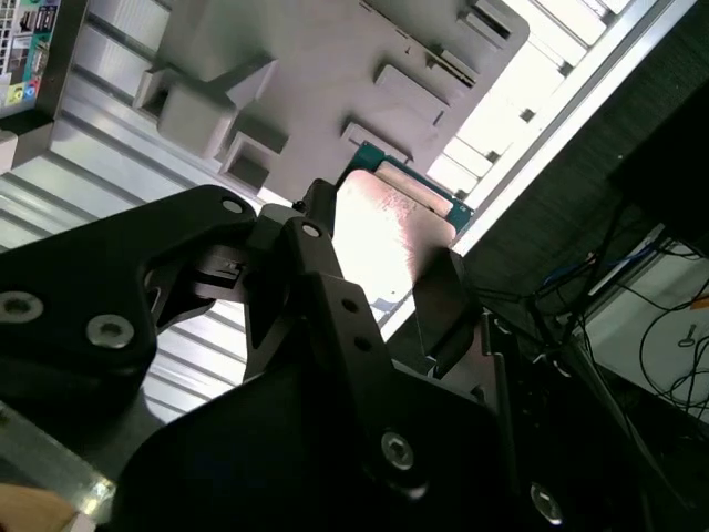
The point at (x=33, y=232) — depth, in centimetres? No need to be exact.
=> 40 centimetres
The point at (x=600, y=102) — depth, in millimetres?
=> 329 millimetres
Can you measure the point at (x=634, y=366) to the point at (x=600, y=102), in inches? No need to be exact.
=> 54 inches
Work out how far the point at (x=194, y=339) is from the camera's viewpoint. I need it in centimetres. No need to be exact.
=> 47 centimetres
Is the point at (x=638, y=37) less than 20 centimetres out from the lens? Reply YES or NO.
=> NO
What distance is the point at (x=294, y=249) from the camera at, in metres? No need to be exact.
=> 0.10 metres
